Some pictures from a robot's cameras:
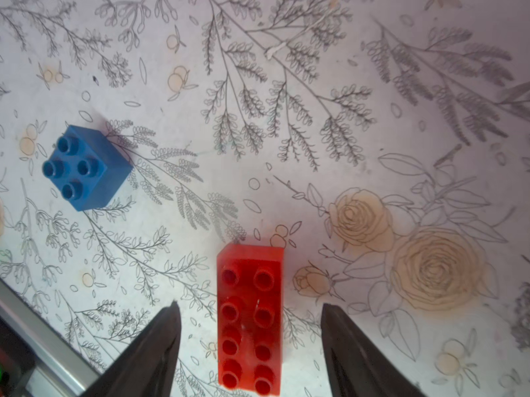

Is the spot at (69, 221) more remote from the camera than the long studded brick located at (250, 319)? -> Yes
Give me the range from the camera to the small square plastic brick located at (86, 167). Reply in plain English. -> Around 11.1 cm.
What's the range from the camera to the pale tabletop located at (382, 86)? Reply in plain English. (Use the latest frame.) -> 10.7 cm from the camera.
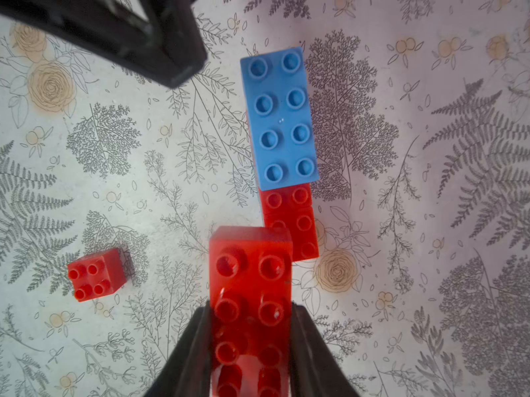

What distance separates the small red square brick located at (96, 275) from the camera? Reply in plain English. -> Maybe 17.2 cm.
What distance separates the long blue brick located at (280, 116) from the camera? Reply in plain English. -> Estimated at 11.2 cm.
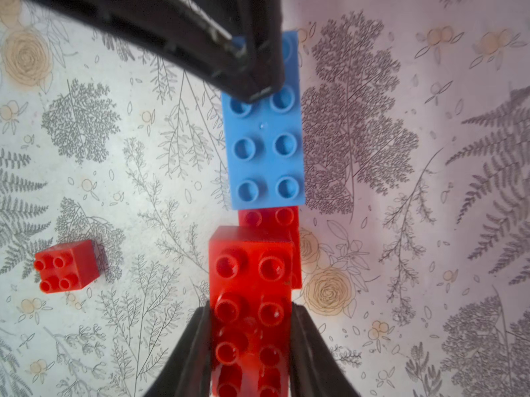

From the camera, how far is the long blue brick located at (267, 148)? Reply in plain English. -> Its depth is about 8.3 cm.
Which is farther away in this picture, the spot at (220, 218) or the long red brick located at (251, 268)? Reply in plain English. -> The spot at (220, 218), it's more distant.
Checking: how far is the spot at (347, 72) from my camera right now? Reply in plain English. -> The spot at (347, 72) sits about 15.9 cm away.
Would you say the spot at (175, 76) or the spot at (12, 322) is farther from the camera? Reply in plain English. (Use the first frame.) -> The spot at (12, 322), it's more distant.
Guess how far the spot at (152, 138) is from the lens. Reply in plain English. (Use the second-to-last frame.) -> The camera is 18.2 cm from the spot at (152, 138).
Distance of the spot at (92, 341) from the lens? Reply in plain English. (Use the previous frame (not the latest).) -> 19.6 cm or so.
